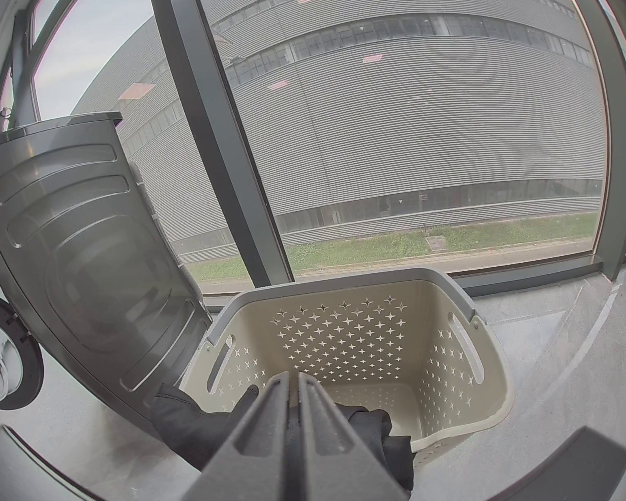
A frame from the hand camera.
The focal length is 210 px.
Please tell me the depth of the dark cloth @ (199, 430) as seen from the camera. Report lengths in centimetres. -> The distance between the lens and the dark cloth @ (199, 430) is 14.3 centimetres.
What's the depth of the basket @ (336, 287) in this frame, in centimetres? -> The depth of the basket @ (336, 287) is 33.3 centimetres.
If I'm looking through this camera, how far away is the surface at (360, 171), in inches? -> The distance between the lens and the surface at (360, 171) is 24.1 inches.
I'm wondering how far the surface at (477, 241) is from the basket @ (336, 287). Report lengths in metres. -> In the real scene, the basket @ (336, 287) and the surface at (477, 241) are separated by 0.633 metres, point to point.
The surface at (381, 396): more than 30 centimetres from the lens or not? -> Yes.
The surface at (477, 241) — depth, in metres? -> The range from the camera to the surface at (477, 241) is 0.648 metres.
